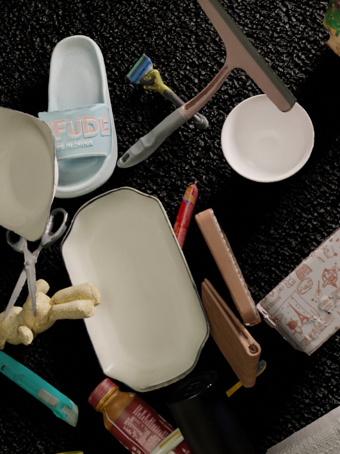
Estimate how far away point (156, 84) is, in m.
0.823
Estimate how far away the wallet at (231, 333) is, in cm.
71.5
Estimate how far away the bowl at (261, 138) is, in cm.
78.0
